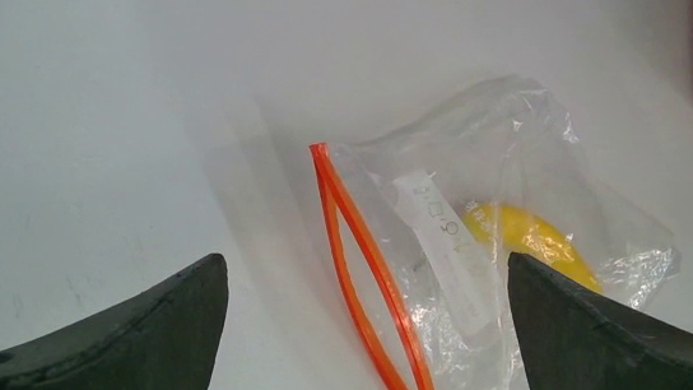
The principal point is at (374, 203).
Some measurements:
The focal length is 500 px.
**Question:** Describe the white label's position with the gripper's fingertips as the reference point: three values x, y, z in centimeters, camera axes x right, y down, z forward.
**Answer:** [6.2, 2.3, 19.5]

